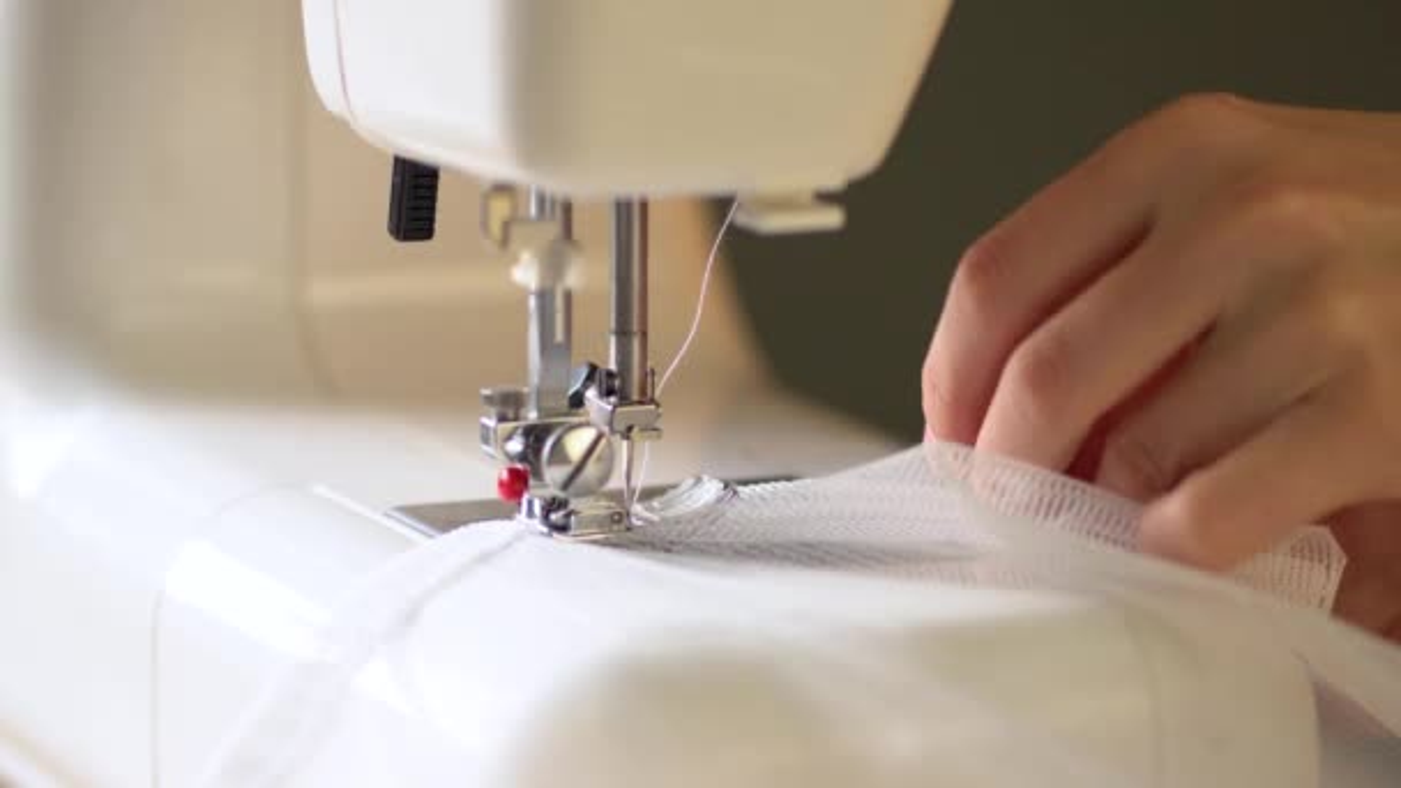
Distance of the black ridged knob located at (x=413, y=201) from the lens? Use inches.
around 25.2 in
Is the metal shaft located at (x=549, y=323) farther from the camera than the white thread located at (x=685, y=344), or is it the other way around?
the white thread
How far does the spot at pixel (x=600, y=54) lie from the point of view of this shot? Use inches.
around 21.5 in
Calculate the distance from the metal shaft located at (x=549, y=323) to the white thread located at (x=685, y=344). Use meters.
around 0.096 m
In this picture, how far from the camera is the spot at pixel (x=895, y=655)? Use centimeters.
around 55.9 cm
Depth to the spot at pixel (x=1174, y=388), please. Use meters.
around 0.585 m
